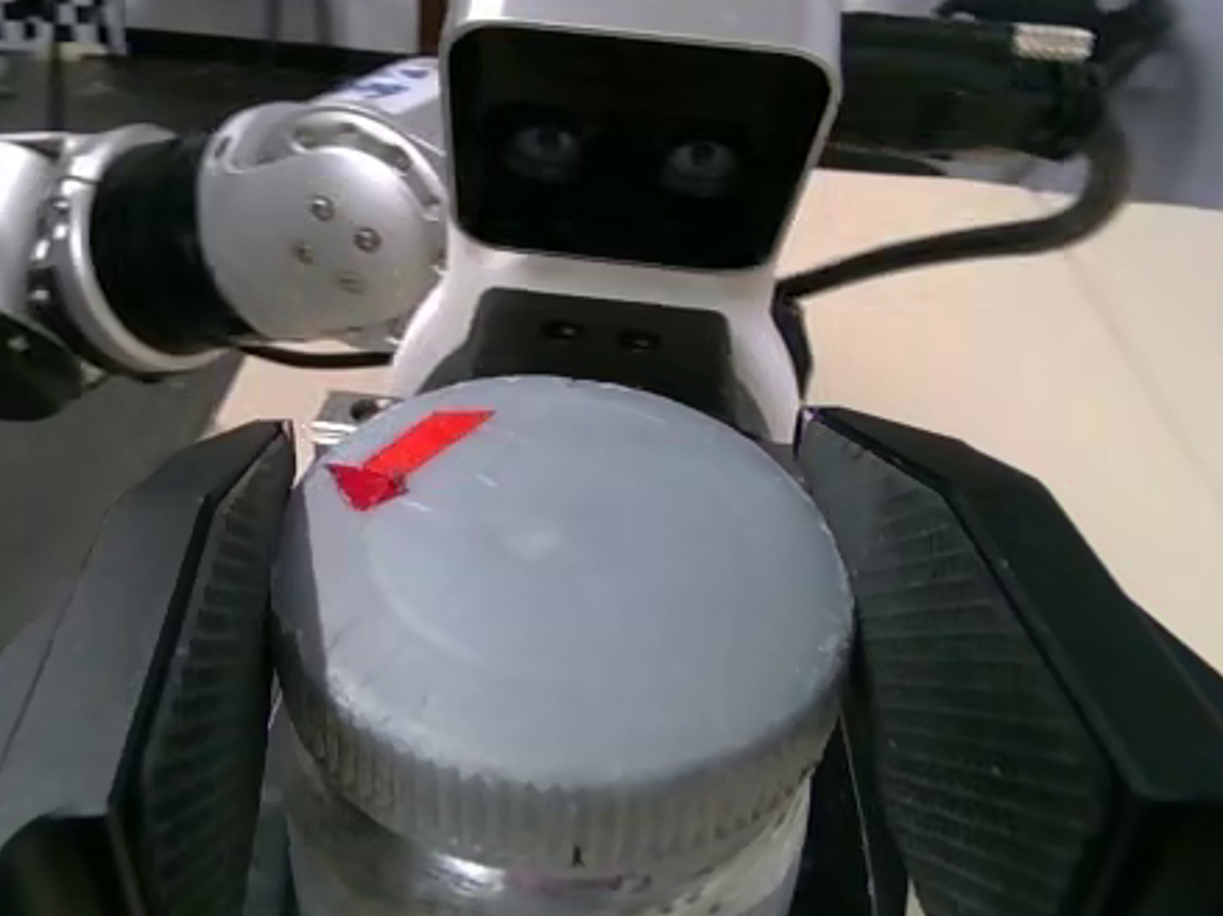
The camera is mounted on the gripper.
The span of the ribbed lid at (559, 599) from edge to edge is 0.040 m.
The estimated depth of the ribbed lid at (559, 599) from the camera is 0.075 m.
